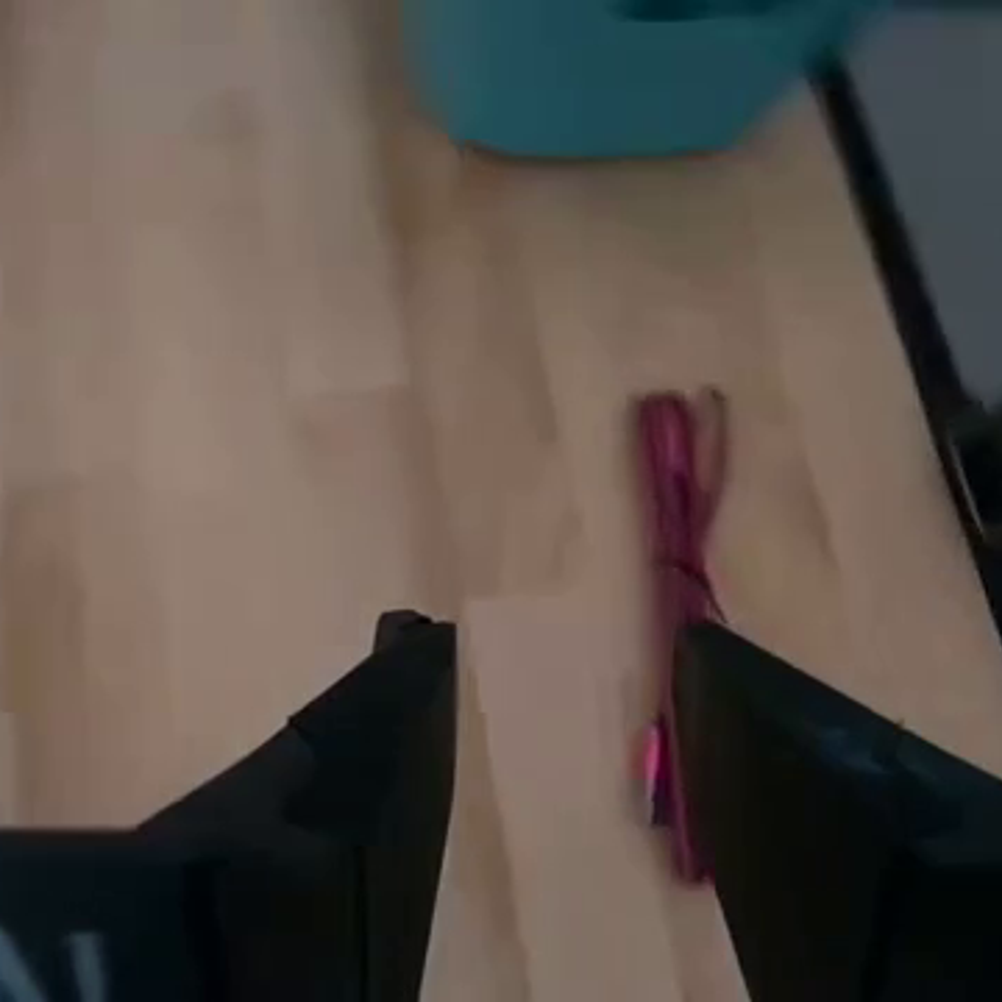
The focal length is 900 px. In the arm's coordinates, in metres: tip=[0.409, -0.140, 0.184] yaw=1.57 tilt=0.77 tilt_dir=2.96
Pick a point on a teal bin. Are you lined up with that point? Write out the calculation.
Teal bin: at (558, 79)
Spot straight below the gripper: (433, 805)
Gap right in the image: about 0.030 m
Gap up in the image: about 0.232 m
Image right, in the arm's axes = (cos(yaw), sin(yaw)) = (cos(1.57), sin(1.57)) = (0.001, 1.000)
Image up, in the arm's axes = (-sin(yaw), cos(yaw)) = (-1.000, 0.001)
Move = gap right * image right + gap up * image up = 0.030 * (0.001, 1.000) + 0.232 * (-1.000, 0.001) = (-0.232, 0.030) m
Goal = tip + move = (0.409, -0.140) + (-0.232, 0.030) = (0.177, -0.110) m
Distance to move = sqrt((-0.232)^2 + 0.030^2) = 0.234 m
Lined up (within 0.02 m)? 0.234 >= 0.02, so no
